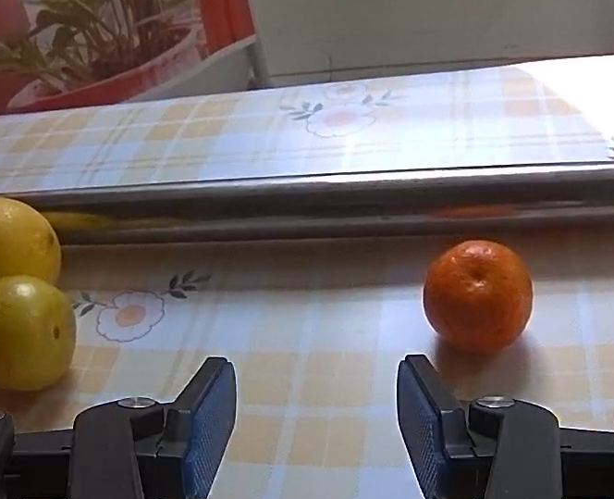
- So how much further back is pixel x=62, y=93 than pixel x=348, y=305, then? No need to be exact.
- 0.76 m
- nearer the camera? pixel x=128, y=348 or pixel x=528, y=299
- pixel x=528, y=299
- Can you tell me which is farther away, pixel x=46, y=423 or pixel x=411, y=123?
- pixel x=411, y=123
- what depth is pixel x=311, y=337 at
No need to be exact.
- 0.27 m
- distance from pixel x=311, y=337 to pixel x=128, y=348? No need to be exact.
- 0.08 m
